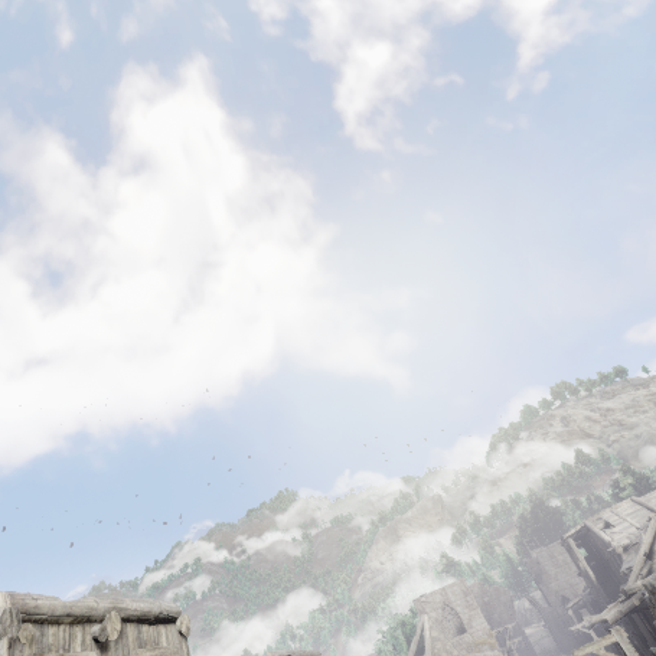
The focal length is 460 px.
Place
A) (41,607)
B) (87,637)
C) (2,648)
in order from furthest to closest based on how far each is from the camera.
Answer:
(87,637), (41,607), (2,648)

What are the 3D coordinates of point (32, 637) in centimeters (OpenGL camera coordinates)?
(-461, -474, -702)

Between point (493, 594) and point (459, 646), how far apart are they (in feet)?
83.8

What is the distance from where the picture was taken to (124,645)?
8.61 metres

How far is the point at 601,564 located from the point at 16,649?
174ft

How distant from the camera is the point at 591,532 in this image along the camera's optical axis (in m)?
44.5

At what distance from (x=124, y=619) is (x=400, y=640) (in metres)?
57.5

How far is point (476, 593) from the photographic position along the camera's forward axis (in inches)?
2802

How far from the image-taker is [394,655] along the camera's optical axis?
178 feet

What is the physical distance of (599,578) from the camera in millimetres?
46607

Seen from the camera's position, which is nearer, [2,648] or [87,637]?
[2,648]

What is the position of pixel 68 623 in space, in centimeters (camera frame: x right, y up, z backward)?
(-444, -495, -773)

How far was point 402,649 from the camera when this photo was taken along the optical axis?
5568cm

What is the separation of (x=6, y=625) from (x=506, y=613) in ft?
254

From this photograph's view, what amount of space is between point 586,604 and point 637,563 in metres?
32.2

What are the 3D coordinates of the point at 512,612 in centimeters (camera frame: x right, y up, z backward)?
(2507, -3930, -6908)

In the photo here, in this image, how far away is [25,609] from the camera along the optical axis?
23.1ft

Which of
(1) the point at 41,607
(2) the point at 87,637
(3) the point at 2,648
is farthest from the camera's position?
(2) the point at 87,637

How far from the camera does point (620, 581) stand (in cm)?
4387

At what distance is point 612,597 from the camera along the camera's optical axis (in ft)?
150

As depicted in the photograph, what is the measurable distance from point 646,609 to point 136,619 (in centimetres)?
2974
